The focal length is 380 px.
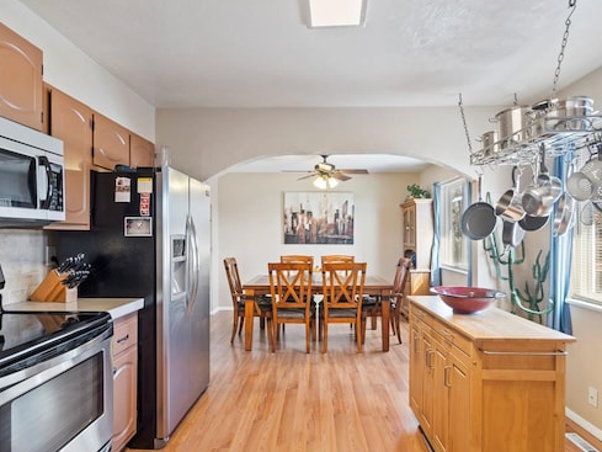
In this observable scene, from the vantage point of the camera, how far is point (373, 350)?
428 centimetres

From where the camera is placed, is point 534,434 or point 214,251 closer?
point 534,434

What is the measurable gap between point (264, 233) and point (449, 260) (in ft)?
10.1

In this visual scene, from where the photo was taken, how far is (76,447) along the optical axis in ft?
5.26

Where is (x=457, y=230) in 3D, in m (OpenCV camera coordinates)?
(2.15, 0.07, 5.13)

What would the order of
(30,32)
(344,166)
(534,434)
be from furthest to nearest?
(344,166), (30,32), (534,434)

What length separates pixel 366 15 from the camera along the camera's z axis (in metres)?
1.97

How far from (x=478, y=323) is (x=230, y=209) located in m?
5.32

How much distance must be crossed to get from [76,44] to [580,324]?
375 cm

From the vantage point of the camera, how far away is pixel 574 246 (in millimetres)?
2749

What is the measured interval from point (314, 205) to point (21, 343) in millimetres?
5400

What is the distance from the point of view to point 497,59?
243cm

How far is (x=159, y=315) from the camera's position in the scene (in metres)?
2.36

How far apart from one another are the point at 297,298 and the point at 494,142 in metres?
2.75

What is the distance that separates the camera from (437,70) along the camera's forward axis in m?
2.61

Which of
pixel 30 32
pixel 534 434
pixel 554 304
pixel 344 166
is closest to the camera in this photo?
pixel 534 434

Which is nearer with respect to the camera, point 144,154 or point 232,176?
point 144,154

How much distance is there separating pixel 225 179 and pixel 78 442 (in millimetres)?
5381

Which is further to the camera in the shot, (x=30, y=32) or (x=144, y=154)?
(x=144, y=154)

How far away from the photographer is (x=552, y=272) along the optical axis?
275cm

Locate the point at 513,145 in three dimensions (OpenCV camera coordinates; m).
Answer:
(1.02, -0.38, 1.80)

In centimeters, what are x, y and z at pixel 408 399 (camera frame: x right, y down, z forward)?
(86, 139, 296)

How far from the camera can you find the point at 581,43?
219cm
